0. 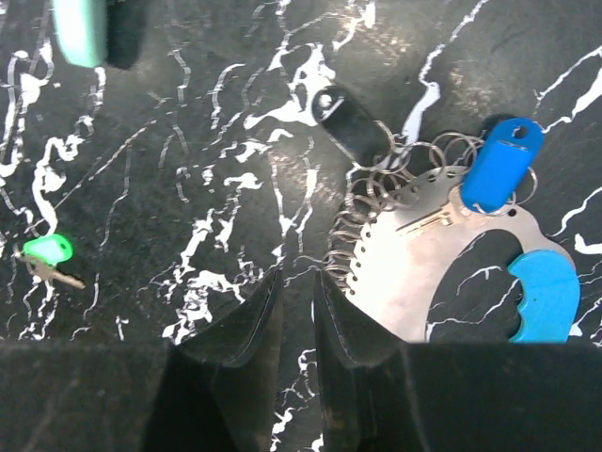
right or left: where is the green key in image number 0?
left
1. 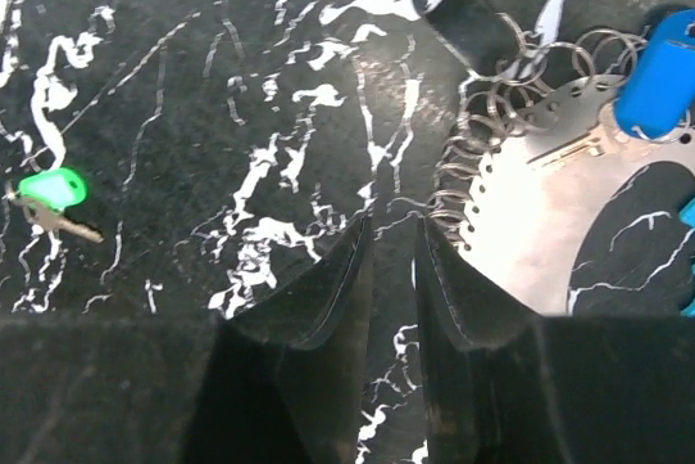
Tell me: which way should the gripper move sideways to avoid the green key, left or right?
right
